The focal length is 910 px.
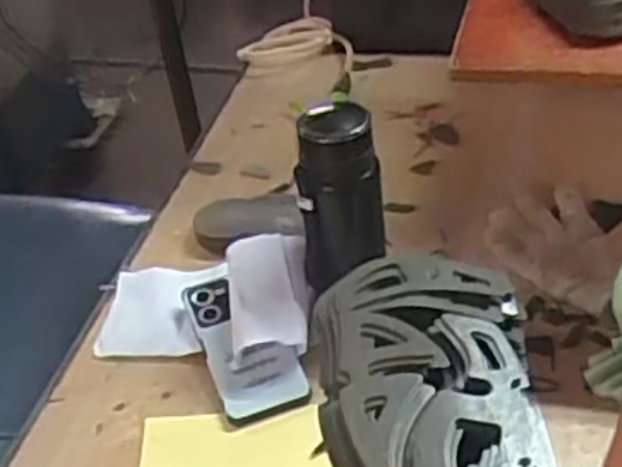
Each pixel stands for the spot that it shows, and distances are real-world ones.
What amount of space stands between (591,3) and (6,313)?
980mm

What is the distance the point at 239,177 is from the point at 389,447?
2.273ft

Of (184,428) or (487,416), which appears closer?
(487,416)

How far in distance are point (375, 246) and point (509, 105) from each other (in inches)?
16.71

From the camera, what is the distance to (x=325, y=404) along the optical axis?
56.3 cm

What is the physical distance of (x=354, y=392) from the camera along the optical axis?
1.791 feet

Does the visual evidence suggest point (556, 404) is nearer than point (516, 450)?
No

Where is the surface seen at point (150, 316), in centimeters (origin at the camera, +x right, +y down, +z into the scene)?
(-16.5, 8.7, 93.3)

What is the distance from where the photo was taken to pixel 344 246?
0.852m

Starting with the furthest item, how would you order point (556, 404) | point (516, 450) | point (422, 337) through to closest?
point (556, 404)
point (422, 337)
point (516, 450)

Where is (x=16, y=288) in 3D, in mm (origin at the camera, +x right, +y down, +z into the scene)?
(-459, 87, 1418)

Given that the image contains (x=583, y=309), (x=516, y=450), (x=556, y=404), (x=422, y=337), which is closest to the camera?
(x=516, y=450)

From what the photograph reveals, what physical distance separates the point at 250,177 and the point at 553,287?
416mm

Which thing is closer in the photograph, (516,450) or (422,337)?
(516,450)

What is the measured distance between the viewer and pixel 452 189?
3.705 ft

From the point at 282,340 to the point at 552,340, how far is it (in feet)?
0.852

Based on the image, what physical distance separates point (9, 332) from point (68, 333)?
94 mm

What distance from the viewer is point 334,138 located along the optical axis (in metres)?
0.770

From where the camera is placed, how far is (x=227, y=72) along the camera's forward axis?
2646mm

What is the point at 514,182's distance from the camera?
3.809 ft

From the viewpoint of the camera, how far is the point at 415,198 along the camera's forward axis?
1.105 m

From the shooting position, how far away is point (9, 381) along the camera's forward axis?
4.299 feet

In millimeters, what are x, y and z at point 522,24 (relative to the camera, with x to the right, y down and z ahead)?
(193, -189, 833)
